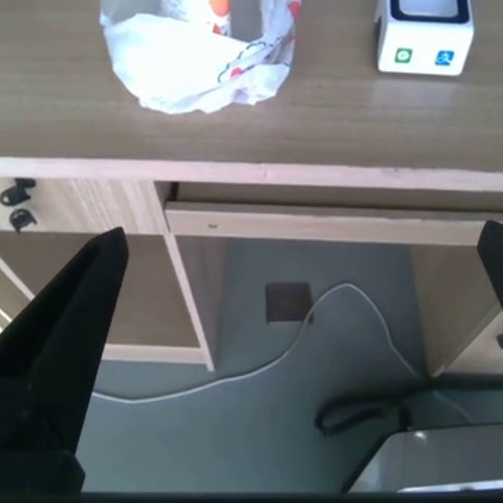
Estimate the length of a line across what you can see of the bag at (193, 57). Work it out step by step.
Physical size: about 19.5 cm
Opposite edges: (109, 57), (292, 57)
Size in the image = 292 - 109 = 183 px
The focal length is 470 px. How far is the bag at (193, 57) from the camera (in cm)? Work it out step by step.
Distance = focal length * physical size / size in the image = 470 * 19.5 / 183 = 50.1 cm
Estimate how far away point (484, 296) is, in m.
0.801
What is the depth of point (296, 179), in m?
0.481
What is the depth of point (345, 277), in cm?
122.4
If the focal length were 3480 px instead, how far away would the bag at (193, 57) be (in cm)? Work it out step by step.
Distance = focal length * physical size / size in the image = 3480 * 19.5 / 183 = 370.8 cm
